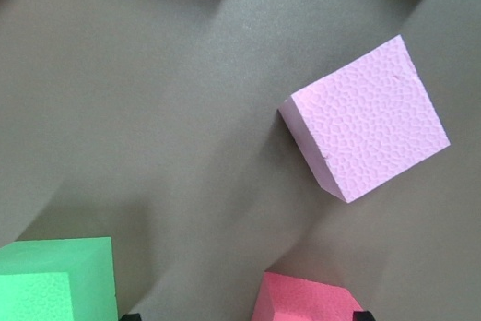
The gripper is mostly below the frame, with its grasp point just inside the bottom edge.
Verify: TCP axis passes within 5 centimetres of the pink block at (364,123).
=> No.
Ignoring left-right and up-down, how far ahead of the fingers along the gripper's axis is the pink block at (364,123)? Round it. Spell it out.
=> Two centimetres.
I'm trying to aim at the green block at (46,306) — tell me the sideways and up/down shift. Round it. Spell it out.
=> Left ten centimetres; up zero centimetres.
